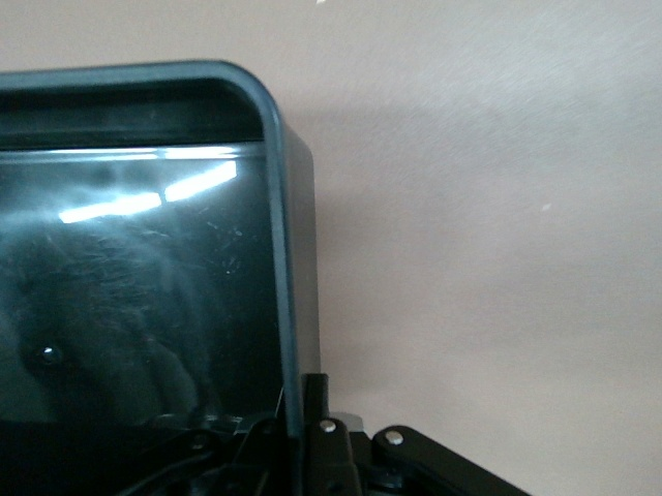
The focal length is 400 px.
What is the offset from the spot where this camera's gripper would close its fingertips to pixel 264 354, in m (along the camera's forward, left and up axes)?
(0.038, 0.024, 0.007)

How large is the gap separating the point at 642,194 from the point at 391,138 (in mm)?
126

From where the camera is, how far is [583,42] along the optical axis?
181mm

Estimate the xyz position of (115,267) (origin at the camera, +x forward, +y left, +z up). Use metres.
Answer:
(0.195, 0.107, -0.009)

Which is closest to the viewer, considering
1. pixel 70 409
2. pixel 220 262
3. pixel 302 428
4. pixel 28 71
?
pixel 28 71

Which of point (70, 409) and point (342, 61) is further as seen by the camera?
point (70, 409)

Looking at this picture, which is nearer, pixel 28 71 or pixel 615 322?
pixel 28 71

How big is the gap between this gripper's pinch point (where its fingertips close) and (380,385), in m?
0.072

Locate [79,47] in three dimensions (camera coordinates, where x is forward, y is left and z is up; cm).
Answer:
(19.3, 12.4, 9.9)

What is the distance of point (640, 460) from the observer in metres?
0.224

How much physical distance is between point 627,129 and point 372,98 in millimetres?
121

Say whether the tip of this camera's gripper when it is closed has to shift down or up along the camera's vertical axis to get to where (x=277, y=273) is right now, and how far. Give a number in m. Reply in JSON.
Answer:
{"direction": "up", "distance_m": 0.054}

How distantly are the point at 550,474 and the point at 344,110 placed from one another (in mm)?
234

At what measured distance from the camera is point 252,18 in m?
0.186

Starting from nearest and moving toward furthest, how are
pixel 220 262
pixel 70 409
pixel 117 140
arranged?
pixel 117 140
pixel 220 262
pixel 70 409

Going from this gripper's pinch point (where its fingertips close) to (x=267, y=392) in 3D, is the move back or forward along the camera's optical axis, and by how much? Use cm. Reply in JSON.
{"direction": "forward", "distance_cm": 4.2}

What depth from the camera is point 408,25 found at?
0.183 meters

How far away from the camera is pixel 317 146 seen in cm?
19.7

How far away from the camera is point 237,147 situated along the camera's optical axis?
0.586 ft

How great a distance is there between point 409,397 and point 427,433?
0.024 m

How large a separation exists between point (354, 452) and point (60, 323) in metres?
0.176

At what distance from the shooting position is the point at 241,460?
0.321 feet

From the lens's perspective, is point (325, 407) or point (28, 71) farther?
point (325, 407)

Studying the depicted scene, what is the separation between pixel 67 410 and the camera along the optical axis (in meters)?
0.215

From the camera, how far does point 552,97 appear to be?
0.186 m

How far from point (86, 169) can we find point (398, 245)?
154 millimetres

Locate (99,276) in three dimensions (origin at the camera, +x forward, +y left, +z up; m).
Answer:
(0.197, 0.116, -0.013)
